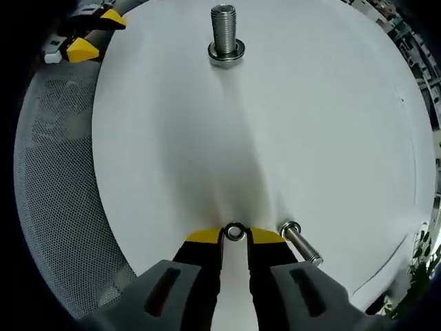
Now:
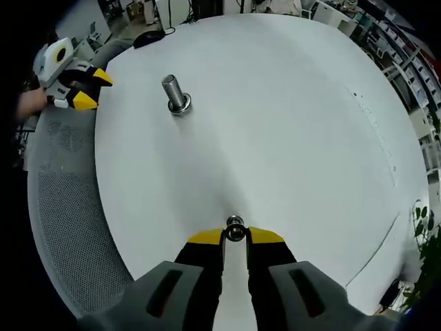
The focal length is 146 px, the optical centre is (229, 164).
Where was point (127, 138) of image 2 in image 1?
[137, 94]
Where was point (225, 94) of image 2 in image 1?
[286, 54]
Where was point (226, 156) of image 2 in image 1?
[289, 138]
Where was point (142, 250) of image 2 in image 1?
[152, 251]
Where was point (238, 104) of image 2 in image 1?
[304, 71]
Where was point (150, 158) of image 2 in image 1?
[170, 125]
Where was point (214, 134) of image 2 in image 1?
[274, 102]
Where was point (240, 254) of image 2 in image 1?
hidden
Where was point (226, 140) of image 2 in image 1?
[290, 114]
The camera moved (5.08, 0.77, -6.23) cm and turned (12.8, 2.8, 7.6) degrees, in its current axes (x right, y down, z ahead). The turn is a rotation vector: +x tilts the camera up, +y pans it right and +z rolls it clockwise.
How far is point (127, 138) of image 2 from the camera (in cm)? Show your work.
In image 1: (137, 94)
Lens distortion: too large to triangulate
Depth by eye ≈ 19.9 cm
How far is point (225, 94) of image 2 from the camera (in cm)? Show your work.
In image 1: (286, 54)
Lens distortion: too large to triangulate
Depth by eye ≈ 21.6 cm
